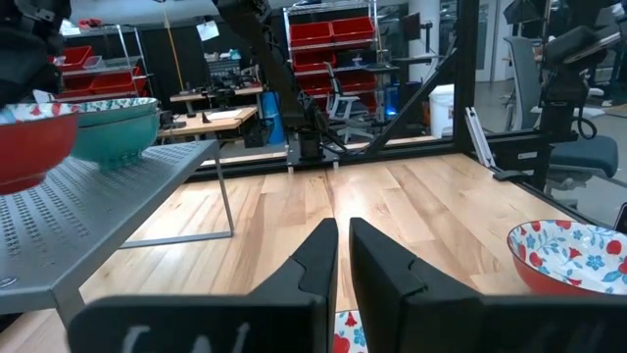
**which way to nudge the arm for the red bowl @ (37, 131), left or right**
left

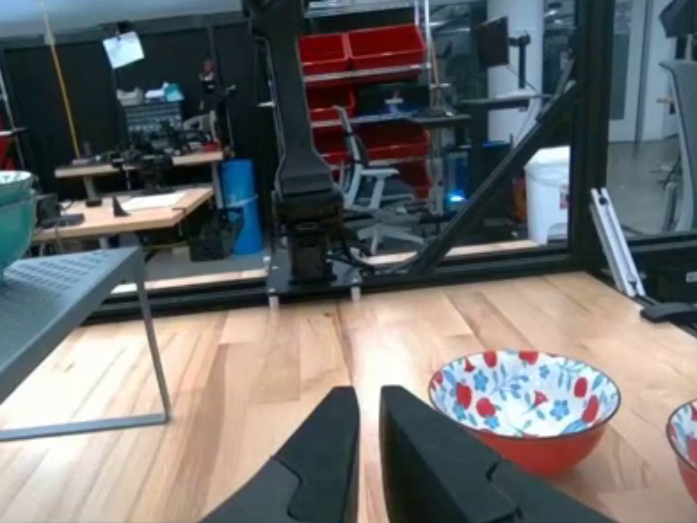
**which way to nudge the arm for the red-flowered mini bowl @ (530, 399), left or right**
right

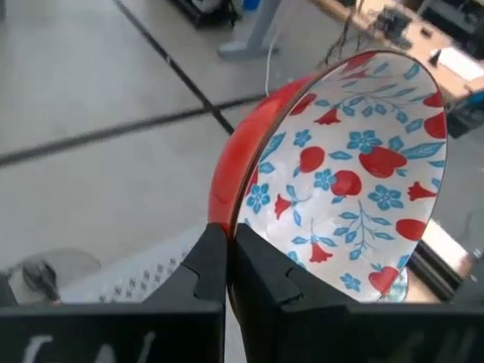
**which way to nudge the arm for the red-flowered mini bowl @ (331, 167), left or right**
right

